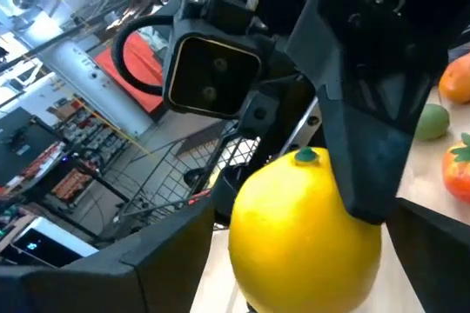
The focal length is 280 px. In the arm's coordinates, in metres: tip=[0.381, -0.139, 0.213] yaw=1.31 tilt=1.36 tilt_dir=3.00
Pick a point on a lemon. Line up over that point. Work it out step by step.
Lemon: pixel (298, 227)
Where the gripper would land: (301, 208)
Error right in the image ≈ 0.007 m
Error up in the image ≈ -0.028 m
Image right, in the arm's axes = (cos(yaw), sin(yaw)) = (cos(1.31), sin(1.31)) = (0.258, 0.966)
Image up, in the arm's axes = (-sin(yaw), cos(yaw)) = (-0.966, 0.258)
Move = error right * image right + error up * image up = 0.007 * (0.258, 0.966) + (-0.028) * (-0.966, 0.258) = (0.029, 0.000) m
New position = tip + move = (0.381, -0.139) + (0.029, 0.000) = (0.410, -0.139) m
Length of the move = sqrt(0.029^2 + 0.000^2) = 0.029 m
Already lined up (within 0.02 m)? 0.029 >= 0.02, so no
